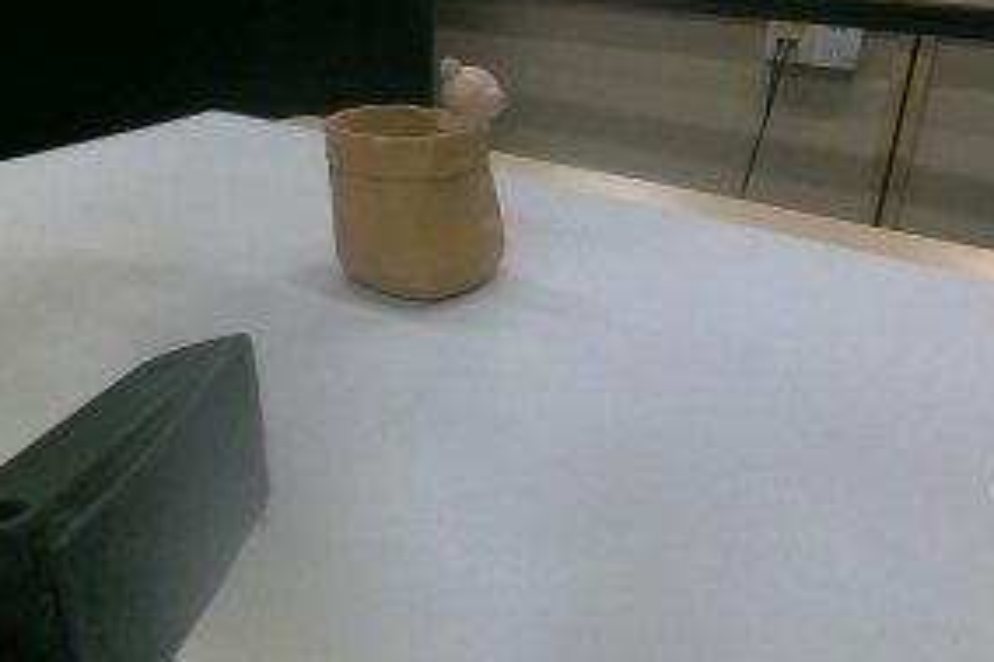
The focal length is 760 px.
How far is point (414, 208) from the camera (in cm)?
33.9
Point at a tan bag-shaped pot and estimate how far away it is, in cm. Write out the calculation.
Position in the image: (418, 211)
Opposite edges: (335, 209), (496, 194)
Size in the image = sqrt((496 - 335)**2 + (209 - 194)**2) = 162 px
True size ~ 7.5 cm
Distance from the camera = focal length * true size / size in the image = 760 * 7.5 / 162 = 35.2 cm
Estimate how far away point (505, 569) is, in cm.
21.6
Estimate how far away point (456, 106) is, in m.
0.346
